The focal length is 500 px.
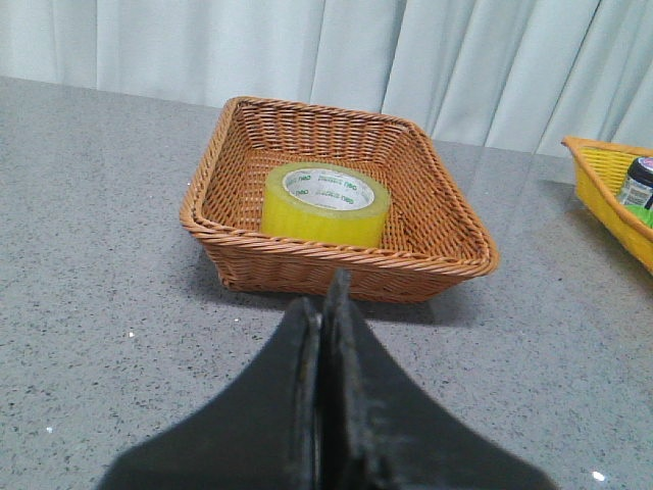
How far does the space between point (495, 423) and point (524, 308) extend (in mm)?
147

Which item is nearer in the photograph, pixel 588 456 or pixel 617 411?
pixel 588 456

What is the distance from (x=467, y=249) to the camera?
0.41 meters

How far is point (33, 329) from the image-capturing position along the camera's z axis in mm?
327

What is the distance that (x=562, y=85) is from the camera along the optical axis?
800mm

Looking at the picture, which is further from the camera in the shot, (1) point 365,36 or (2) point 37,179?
(1) point 365,36

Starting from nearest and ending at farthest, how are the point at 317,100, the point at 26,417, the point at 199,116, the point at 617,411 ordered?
the point at 26,417
the point at 617,411
the point at 199,116
the point at 317,100

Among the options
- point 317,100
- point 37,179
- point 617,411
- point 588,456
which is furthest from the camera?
point 317,100

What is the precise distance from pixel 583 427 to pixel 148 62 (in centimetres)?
69.5

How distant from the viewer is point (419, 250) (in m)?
0.47

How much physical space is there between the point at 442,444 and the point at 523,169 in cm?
77.7

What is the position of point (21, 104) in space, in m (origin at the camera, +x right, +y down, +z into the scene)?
(-0.396, -0.152, 0.654)

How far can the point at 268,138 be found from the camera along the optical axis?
63.3 centimetres

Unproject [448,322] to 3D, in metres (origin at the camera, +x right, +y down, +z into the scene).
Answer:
(0.099, 0.081, 0.409)

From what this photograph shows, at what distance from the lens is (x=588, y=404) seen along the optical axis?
35.3 cm

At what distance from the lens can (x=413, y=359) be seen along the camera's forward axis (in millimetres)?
362

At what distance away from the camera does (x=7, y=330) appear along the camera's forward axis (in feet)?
1.06

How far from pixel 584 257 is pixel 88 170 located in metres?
0.54

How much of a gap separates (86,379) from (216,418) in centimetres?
27.5

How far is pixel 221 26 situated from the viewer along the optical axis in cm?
72.2

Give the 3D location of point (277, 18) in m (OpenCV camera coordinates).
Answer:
(-0.072, -0.291, 0.719)

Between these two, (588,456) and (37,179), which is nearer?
(588,456)

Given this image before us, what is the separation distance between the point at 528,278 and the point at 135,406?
0.37 meters
